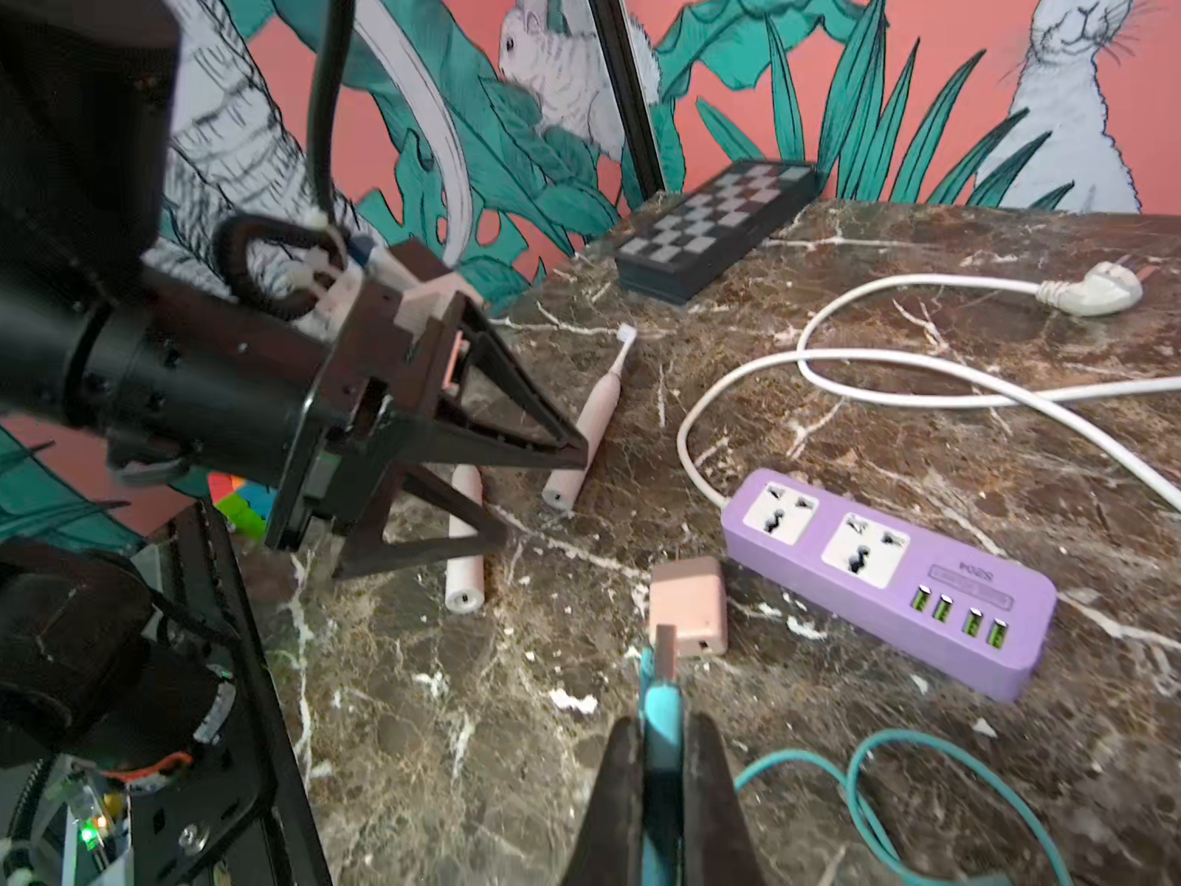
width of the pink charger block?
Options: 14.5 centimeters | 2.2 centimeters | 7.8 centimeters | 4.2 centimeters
4.2 centimeters

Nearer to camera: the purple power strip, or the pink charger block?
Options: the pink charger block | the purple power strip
the purple power strip

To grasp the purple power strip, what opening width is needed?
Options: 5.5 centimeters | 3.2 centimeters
5.5 centimeters

